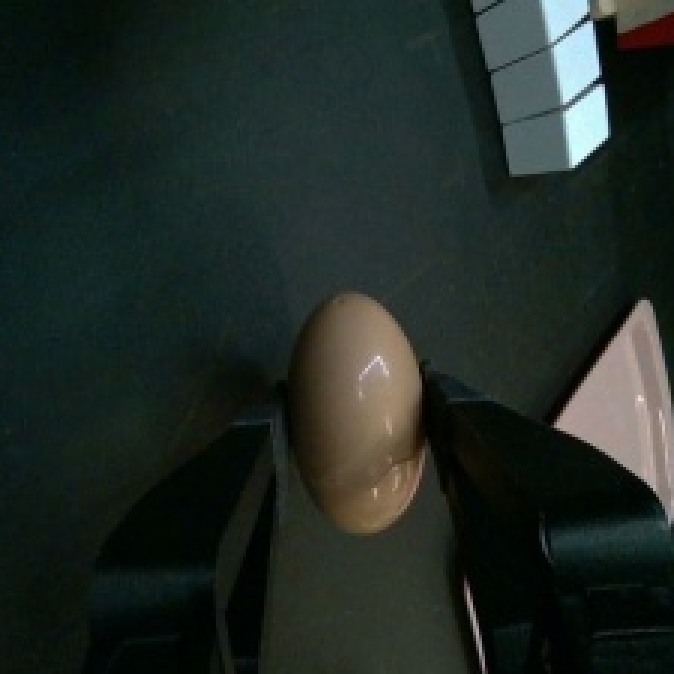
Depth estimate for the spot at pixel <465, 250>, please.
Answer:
The camera is 218 millimeters from the spot at pixel <465, 250>.
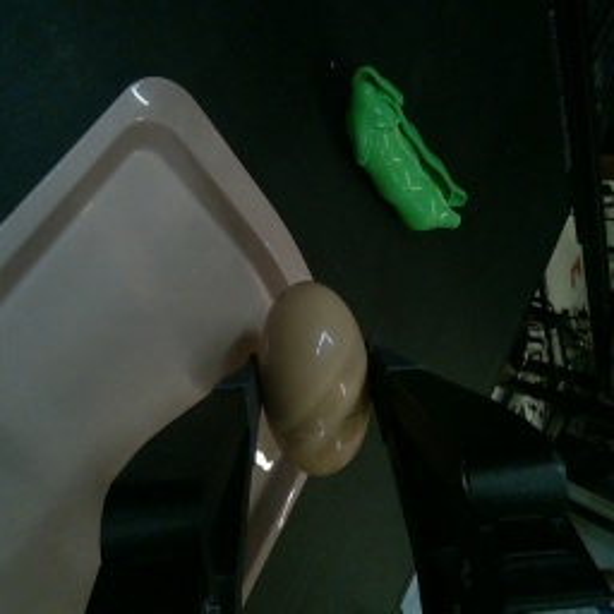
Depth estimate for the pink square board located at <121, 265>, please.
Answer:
The camera is 150 millimeters from the pink square board located at <121, 265>.
